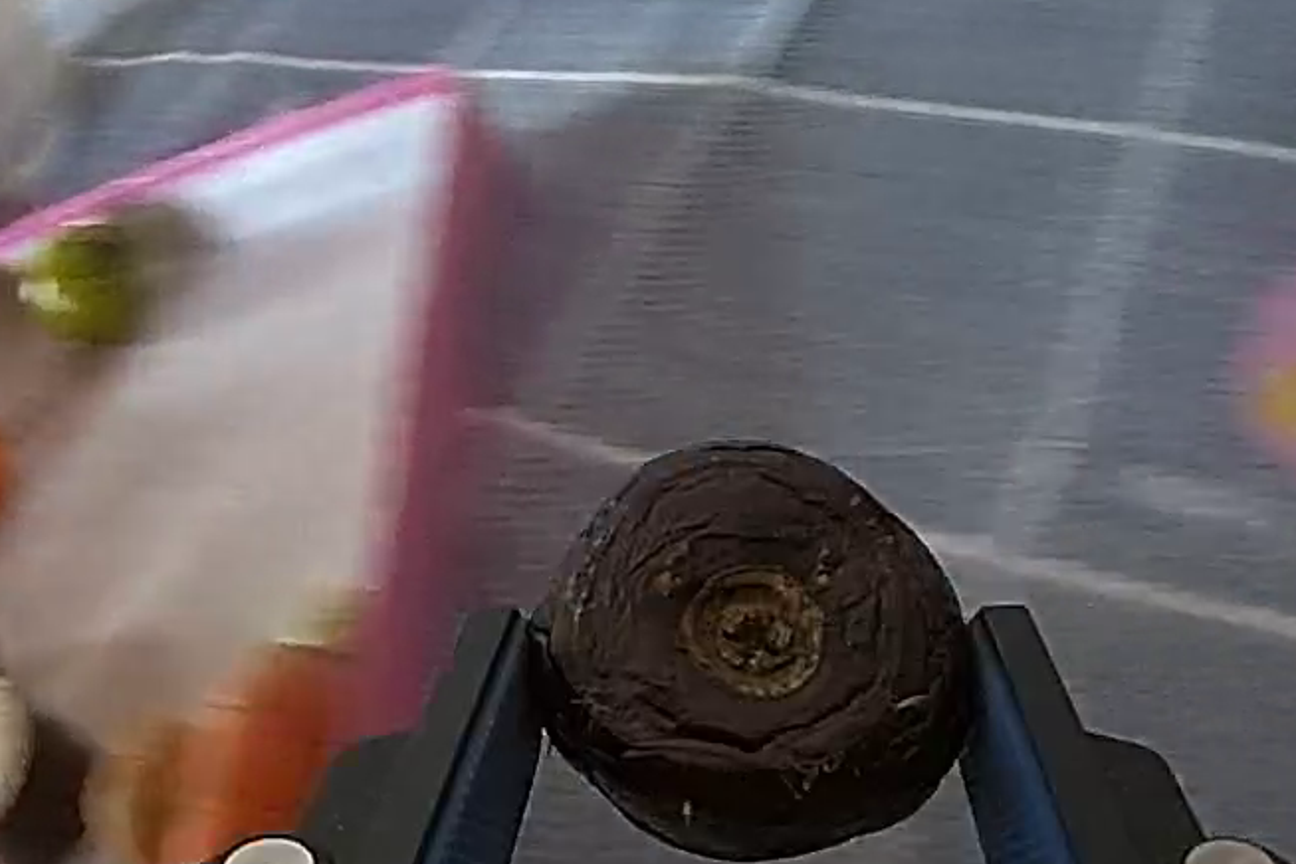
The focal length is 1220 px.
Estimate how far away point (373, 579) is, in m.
0.190
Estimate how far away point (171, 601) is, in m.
0.241
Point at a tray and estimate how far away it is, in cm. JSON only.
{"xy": [248, 462], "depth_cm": 26.2}
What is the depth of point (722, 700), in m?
0.105
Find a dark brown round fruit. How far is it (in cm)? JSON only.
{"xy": [754, 648], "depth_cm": 10.9}
